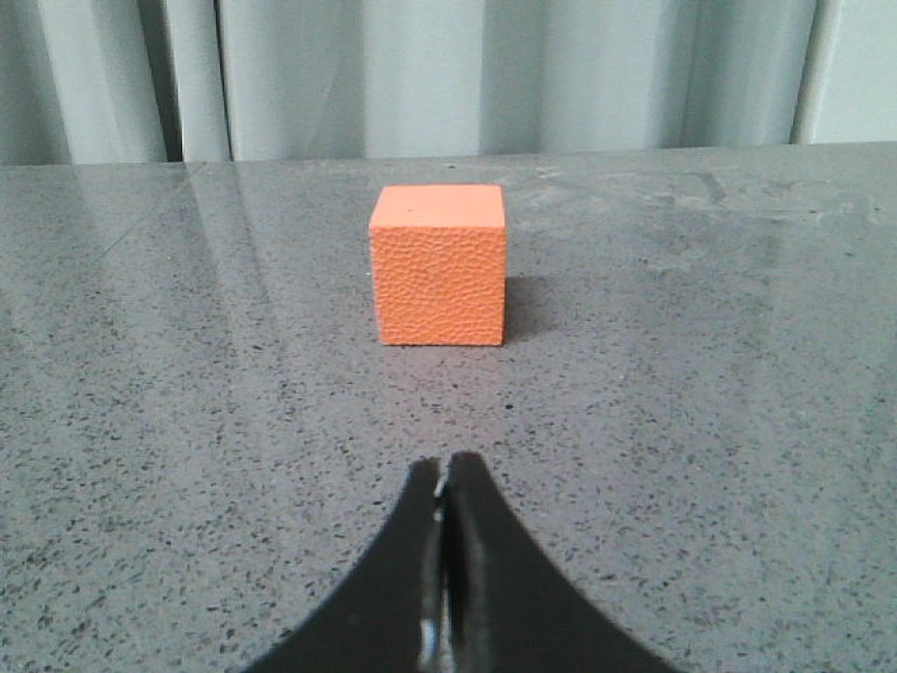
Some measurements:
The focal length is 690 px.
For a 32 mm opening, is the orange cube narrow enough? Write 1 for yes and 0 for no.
0
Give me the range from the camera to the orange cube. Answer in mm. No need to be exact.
299 mm.
